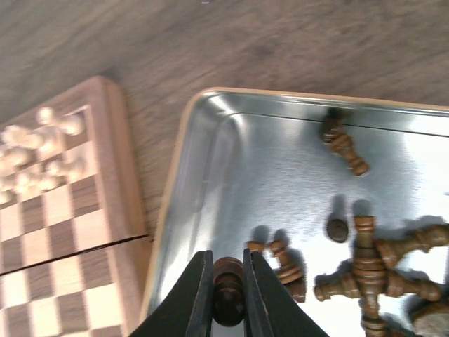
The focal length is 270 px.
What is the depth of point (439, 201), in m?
0.164
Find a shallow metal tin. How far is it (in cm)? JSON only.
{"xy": [255, 172], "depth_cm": 20.4}
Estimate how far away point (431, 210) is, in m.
0.164
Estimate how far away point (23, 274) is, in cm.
23.8
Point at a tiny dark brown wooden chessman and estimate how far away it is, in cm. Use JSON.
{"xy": [290, 275], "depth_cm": 17.7}
